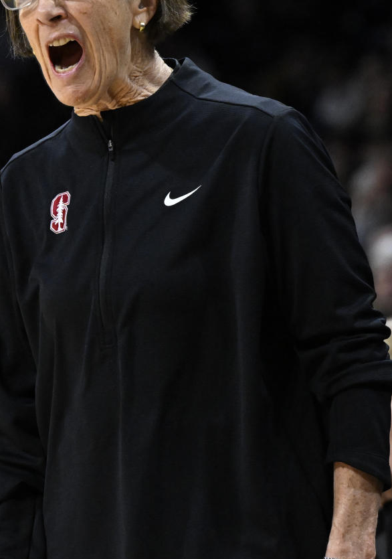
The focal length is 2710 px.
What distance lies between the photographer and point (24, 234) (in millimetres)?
4075

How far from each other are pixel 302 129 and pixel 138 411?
18.0 inches

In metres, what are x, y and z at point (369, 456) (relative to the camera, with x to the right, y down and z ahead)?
(0.22, 0.22, 3.45)

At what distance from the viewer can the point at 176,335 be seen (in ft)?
11.9

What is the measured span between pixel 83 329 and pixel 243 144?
1.11 feet

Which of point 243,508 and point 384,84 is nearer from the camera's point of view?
point 243,508

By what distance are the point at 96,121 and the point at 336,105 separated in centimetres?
1258

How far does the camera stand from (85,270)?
3775mm

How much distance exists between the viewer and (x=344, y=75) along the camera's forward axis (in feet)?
56.4

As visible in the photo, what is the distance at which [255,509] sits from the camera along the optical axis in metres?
3.51

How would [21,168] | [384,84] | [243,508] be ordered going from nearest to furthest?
[243,508]
[21,168]
[384,84]

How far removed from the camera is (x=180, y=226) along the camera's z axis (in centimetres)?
369

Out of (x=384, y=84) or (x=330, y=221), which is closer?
(x=330, y=221)

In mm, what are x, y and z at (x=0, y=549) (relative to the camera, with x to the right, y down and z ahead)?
(-280, 387, 3873)

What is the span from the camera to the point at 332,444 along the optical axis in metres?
3.52

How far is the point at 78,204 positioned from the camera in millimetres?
3924

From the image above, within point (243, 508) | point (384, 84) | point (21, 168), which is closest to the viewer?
point (243, 508)

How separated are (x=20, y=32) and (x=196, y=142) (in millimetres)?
519

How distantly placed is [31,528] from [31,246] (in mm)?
422

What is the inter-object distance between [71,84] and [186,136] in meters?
0.19

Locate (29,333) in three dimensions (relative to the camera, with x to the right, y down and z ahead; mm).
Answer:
(-247, 79, 4000)

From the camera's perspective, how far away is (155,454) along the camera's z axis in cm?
358

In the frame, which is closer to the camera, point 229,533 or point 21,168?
point 229,533
